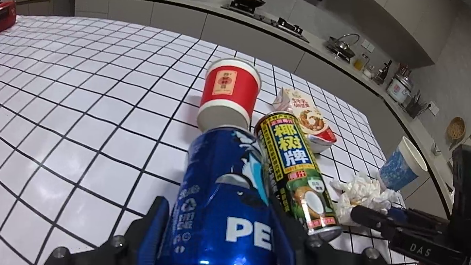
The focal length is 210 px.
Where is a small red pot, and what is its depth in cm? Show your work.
Pixel: (233, 81)
Endpoints: (203, 91), (255, 102)
Span in the image = √((255 − 203)² + (102 − 91)²) = 53 px
Actual span ≈ 5.5 cm
Depth = focal length × actual span / span in the image = 210 × 5.5 / 53 = 21.8 cm
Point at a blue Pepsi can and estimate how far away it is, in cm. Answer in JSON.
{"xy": [216, 251], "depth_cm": 7.4}
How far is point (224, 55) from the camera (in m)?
0.41
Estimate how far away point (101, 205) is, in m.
0.14
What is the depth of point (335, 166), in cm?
26.1
